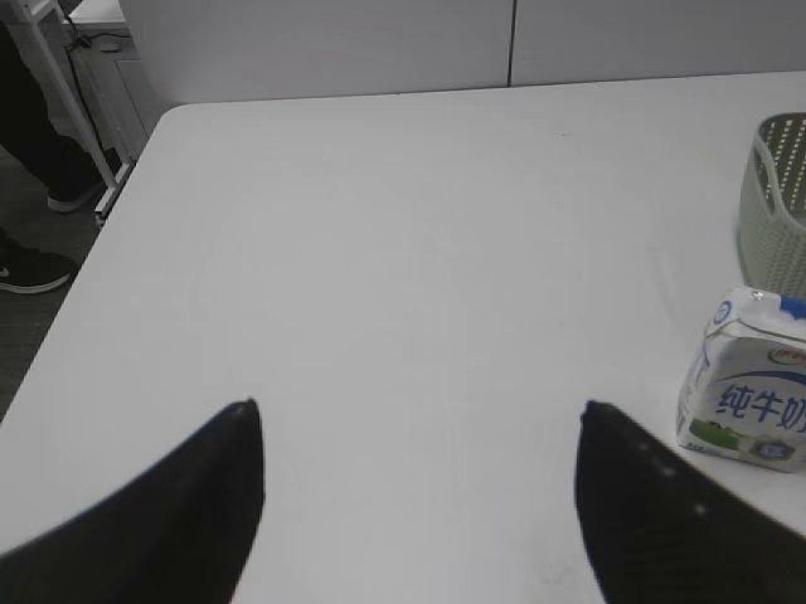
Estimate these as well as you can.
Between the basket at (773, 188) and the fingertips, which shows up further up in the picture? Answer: the basket at (773, 188)
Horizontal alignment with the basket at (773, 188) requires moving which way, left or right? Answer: right
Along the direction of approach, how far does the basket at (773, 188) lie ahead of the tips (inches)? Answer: 12.1 in
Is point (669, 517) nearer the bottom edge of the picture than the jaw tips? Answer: yes
